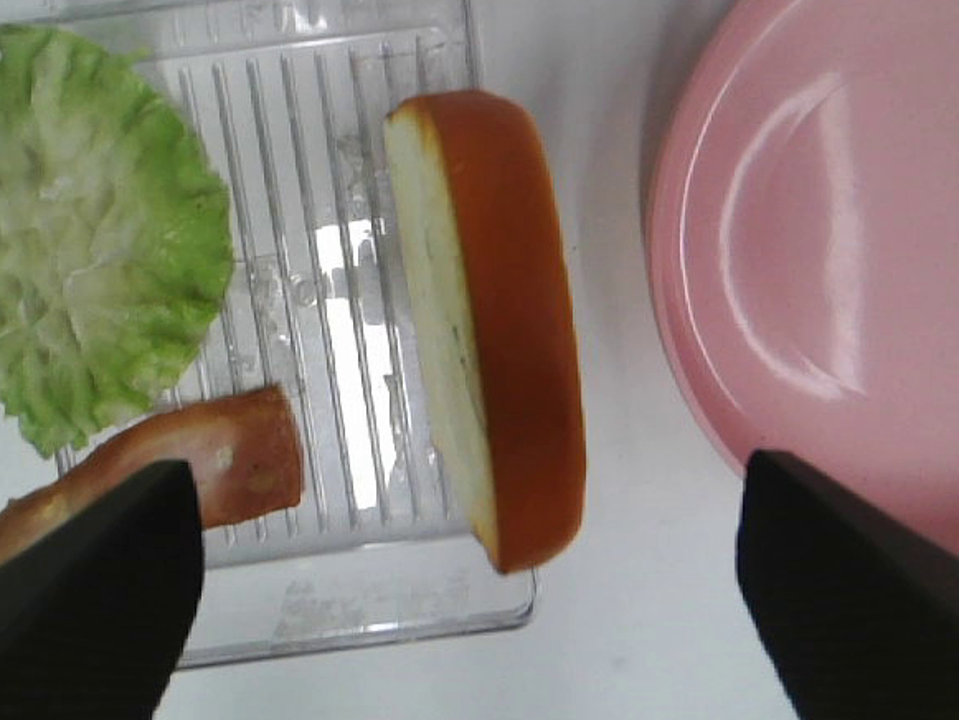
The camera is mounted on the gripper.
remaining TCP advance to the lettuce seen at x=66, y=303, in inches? 4.7
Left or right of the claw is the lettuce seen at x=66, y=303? left
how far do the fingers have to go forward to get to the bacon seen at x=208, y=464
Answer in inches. 5.6
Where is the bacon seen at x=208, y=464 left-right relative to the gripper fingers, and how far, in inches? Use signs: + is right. -3.4
